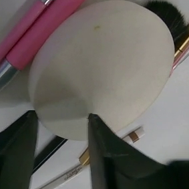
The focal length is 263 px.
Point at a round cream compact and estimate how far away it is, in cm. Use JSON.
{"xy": [101, 63], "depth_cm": 13.5}
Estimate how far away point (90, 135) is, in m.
0.126
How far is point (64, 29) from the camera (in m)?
0.124
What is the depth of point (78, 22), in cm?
12.2
